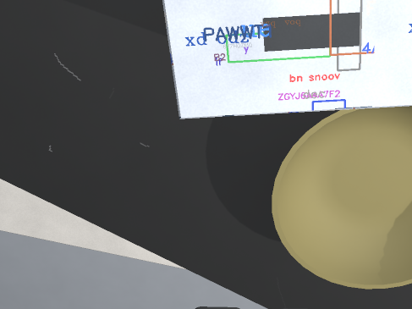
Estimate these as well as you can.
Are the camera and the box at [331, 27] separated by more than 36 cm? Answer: No.
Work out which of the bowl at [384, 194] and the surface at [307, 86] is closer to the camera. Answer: surface at [307, 86]
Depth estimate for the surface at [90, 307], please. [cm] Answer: 133.4
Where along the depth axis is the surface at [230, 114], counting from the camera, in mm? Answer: 200
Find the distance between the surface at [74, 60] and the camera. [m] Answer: 0.291
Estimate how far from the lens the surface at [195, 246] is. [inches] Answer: 13.4
